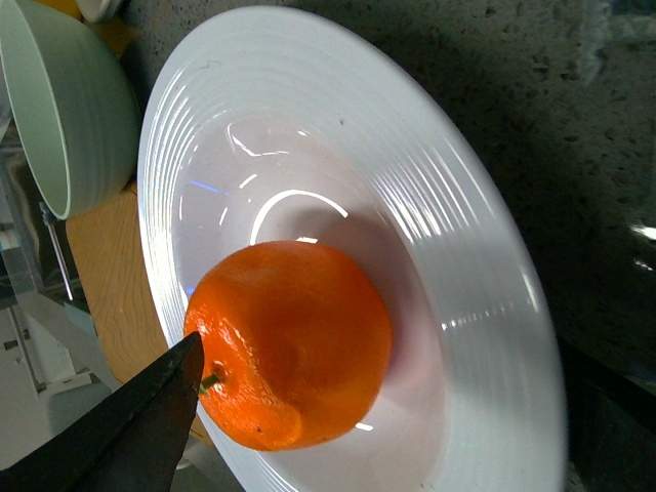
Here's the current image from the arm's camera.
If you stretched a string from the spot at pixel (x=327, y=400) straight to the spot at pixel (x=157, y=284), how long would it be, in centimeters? roughly 15.0 cm
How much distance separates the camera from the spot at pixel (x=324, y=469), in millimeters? roughly 171 mm
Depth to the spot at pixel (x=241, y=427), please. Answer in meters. roughly 0.126 m
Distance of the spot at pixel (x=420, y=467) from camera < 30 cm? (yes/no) yes
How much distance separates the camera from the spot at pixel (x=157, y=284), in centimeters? roughly 22.9 cm
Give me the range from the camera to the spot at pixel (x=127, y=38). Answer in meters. roughly 0.260 m
